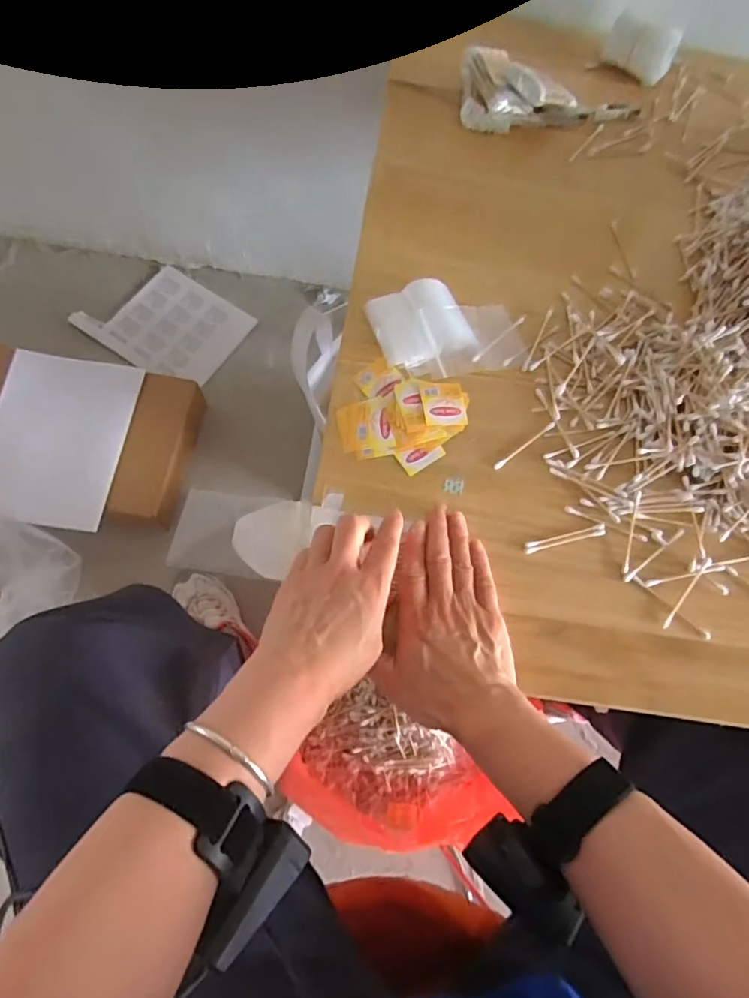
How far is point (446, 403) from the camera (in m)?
0.491
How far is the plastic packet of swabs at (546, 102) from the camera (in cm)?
60.0
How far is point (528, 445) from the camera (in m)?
0.484
